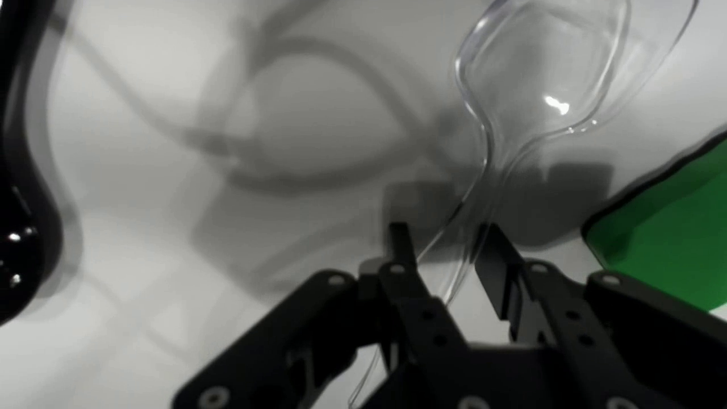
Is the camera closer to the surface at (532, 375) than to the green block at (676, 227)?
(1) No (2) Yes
(2)
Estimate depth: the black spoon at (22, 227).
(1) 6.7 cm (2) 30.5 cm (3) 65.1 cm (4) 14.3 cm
(4)
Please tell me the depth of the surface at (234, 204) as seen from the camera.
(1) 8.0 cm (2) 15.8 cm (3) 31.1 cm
(2)
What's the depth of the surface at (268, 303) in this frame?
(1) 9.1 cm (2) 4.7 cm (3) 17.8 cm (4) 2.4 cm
(3)
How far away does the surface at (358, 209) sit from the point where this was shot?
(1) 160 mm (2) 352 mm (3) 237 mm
(1)
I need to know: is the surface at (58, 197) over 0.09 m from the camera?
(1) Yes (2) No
(1)
